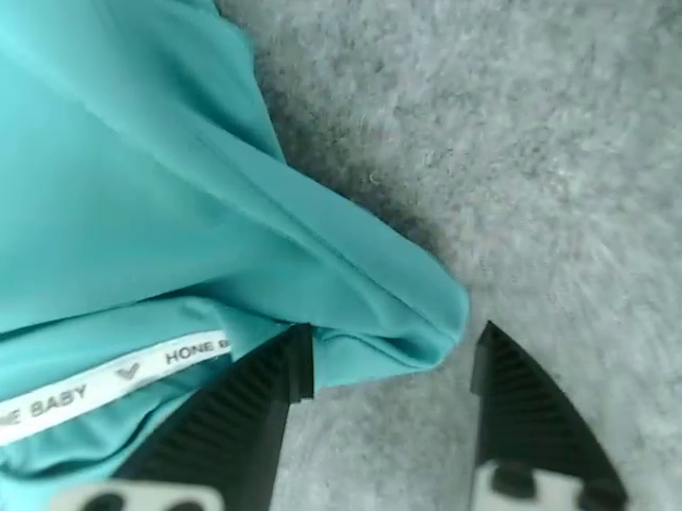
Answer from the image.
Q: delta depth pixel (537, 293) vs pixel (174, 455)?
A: About 0.057 m.
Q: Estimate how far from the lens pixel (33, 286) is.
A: About 0.131 m.
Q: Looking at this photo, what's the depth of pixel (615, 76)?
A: About 0.124 m.
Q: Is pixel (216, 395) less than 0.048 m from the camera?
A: Nope.
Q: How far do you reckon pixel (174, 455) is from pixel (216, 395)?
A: About 0.017 m.
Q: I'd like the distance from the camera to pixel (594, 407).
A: About 0.150 m.
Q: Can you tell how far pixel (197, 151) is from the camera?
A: About 0.117 m.
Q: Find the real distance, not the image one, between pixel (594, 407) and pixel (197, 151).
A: About 0.138 m.
